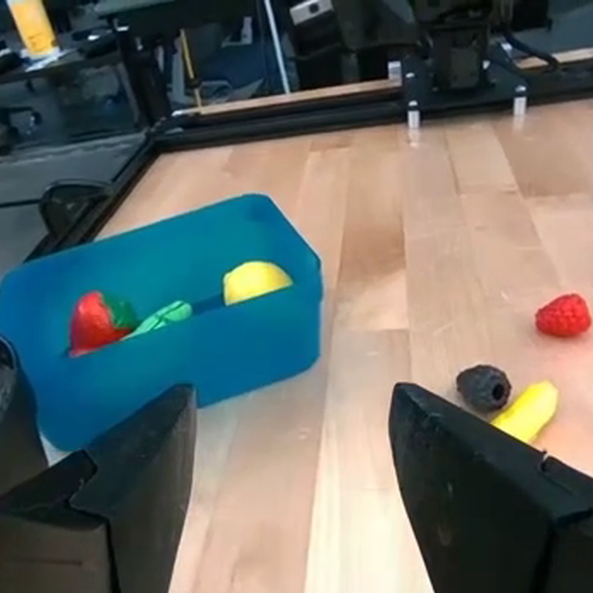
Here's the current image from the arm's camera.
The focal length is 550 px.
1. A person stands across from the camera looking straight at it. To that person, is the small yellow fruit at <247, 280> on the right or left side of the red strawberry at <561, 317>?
right
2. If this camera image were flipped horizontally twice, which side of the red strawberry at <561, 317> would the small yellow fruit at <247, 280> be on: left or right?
left
